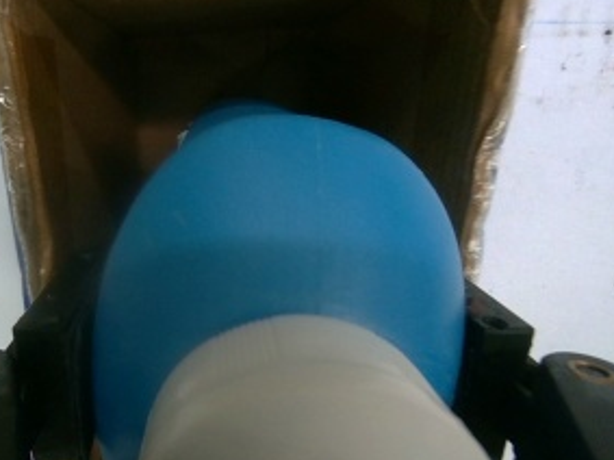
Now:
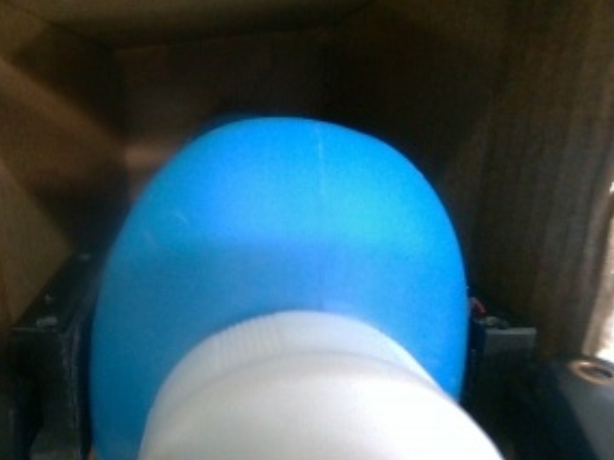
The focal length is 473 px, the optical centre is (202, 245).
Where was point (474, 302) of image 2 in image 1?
on the gripper
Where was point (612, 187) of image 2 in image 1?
[476, 135]
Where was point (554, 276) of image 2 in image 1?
[449, 200]
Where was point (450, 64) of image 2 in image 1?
[397, 58]
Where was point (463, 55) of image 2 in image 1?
[405, 52]
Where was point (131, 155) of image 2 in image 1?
[142, 132]
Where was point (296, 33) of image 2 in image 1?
[288, 31]
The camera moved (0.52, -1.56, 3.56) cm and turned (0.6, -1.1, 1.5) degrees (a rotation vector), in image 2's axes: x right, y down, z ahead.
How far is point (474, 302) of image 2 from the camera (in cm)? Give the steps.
In image 1: it moves with the camera, so can't triangulate
Depth ≈ 7.6 cm
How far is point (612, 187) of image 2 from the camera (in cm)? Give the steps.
In image 1: (476, 135)
Lens distortion: small
With the camera's turn undone = (476, 135) rotated by (-0.6, 1.1, -1.5) degrees = (485, 132)
Parallax in x = 485 − 612 = -127 px
Pixels from centre = 485 − 202 = 283 px
Depth = (focal length × move right − pixels from centre × move ahead) / parallax = (473 × 0.52 − 283 × 3.56) / (-127) = (245.96 − 1007.48) / (-127) = -761.52 / (-127) = 6.0 cm
